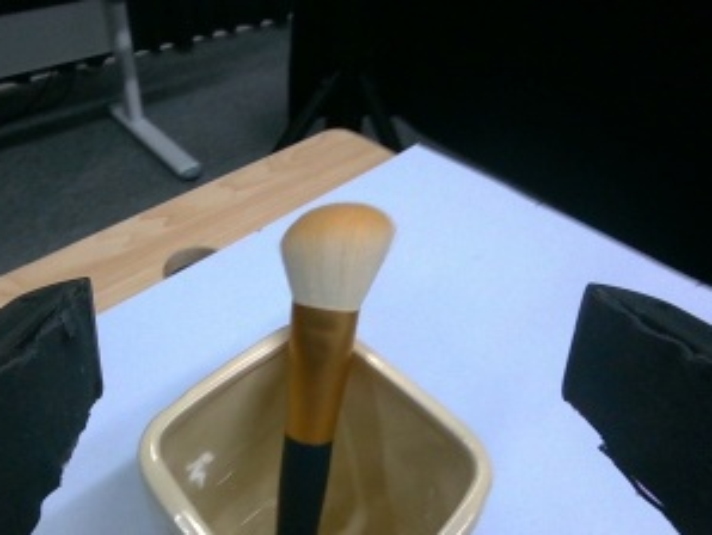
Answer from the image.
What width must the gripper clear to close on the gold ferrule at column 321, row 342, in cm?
2.0

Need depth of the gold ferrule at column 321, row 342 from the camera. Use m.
0.163

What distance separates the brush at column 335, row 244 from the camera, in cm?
15.3

